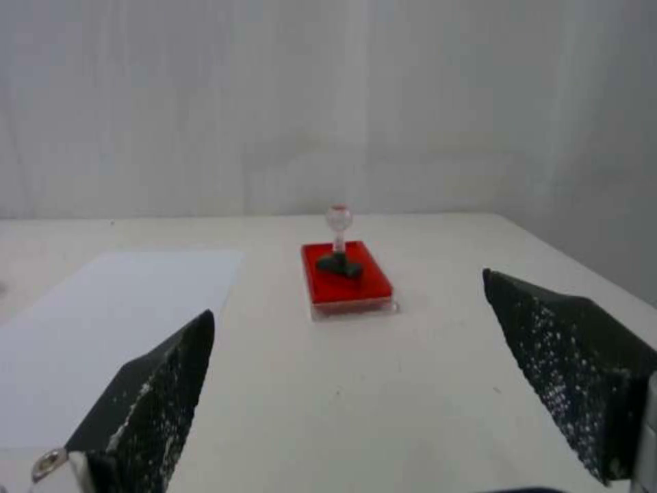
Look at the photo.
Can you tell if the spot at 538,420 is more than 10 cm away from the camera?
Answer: Yes.
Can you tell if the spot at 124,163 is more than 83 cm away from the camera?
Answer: No.
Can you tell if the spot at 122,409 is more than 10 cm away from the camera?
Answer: No.
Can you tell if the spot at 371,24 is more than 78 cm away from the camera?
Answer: No.
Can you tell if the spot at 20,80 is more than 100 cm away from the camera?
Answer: No.
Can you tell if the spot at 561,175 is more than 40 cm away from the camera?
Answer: Yes.
